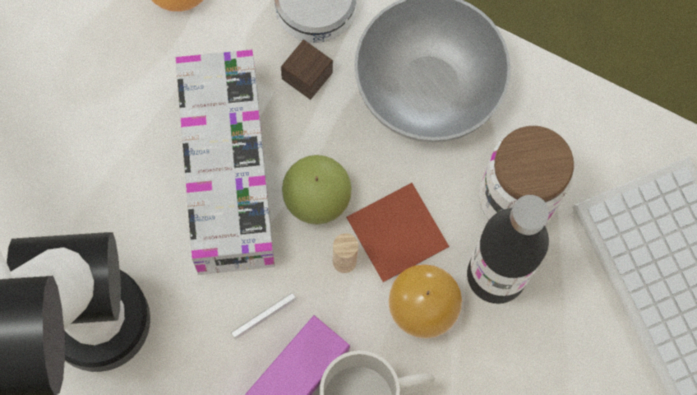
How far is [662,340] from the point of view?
1.336m

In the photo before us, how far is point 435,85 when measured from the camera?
141.8 centimetres

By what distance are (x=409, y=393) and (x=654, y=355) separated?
240 millimetres

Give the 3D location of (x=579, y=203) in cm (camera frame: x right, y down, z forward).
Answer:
(23.1, 0.6, 137.6)

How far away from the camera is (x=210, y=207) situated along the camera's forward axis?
1.309 metres

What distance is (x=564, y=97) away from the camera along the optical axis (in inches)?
55.96

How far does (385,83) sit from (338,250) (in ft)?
0.672

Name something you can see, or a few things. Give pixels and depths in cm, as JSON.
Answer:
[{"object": "bowl", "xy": [431, 68], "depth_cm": 142.3}]

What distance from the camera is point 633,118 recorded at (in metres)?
1.416

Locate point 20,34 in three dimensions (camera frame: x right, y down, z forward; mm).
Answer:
(-340, -168, 1430)

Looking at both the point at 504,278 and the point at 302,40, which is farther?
the point at 302,40

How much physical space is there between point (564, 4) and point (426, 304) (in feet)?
3.578

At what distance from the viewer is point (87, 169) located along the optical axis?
1391mm

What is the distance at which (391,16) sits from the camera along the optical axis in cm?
140.0

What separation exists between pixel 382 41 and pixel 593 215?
276 millimetres

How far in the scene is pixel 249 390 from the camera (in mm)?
1302

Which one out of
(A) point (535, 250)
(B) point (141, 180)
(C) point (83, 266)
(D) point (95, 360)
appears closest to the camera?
(C) point (83, 266)

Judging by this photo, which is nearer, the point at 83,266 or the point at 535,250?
the point at 83,266
